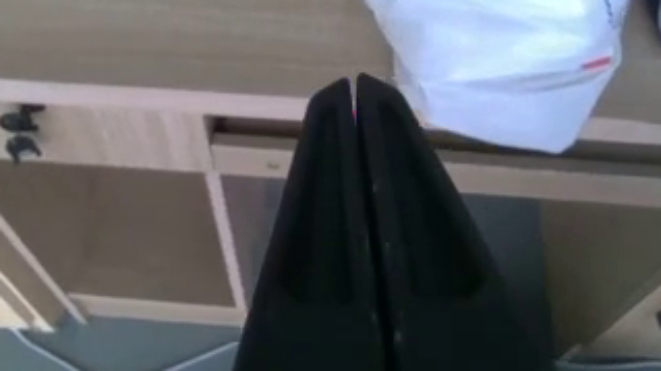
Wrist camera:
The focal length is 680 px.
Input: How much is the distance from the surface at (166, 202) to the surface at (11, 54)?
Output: 0.553 meters
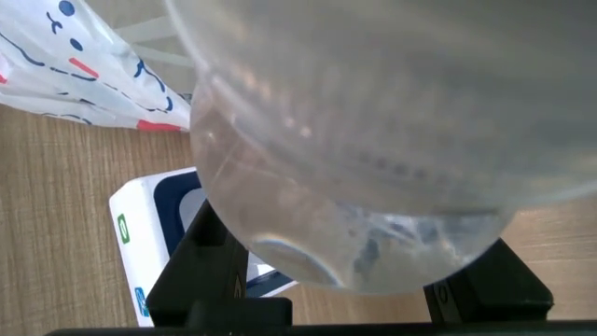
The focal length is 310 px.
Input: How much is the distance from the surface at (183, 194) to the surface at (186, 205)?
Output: 0.007 meters
